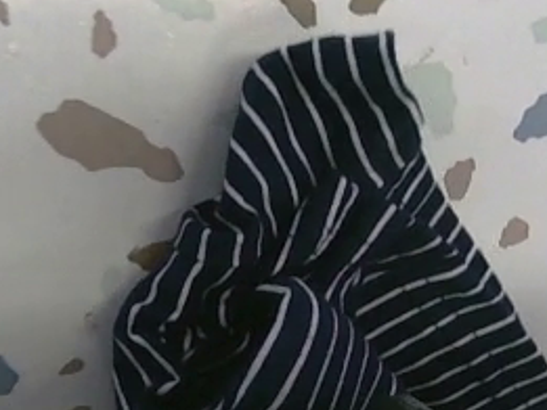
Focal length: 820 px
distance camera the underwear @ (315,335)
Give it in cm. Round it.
The underwear @ (315,335) sits about 16 centimeters away.

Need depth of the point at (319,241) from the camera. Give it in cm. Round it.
Looks like 17 centimeters.

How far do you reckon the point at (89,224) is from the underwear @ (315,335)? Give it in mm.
Around 51 millimeters, point to point.

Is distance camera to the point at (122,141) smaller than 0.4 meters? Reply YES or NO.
YES.

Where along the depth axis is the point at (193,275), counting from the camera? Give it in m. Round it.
Depth: 0.16 meters.

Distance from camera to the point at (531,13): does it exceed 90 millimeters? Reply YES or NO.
YES.

